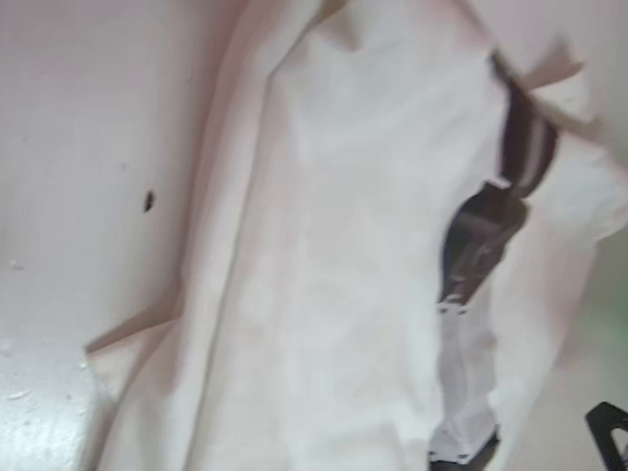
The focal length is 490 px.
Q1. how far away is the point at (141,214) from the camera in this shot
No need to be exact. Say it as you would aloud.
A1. fifteen centimetres

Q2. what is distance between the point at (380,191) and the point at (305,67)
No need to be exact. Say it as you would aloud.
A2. six centimetres

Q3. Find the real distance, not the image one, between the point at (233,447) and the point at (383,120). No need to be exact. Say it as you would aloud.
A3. twelve centimetres

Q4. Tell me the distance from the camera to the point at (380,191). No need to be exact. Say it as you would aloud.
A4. twenty centimetres

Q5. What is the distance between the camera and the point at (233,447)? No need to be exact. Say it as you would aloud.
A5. sixteen centimetres

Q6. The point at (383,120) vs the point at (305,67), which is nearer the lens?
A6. the point at (305,67)

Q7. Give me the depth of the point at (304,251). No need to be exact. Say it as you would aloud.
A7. eighteen centimetres

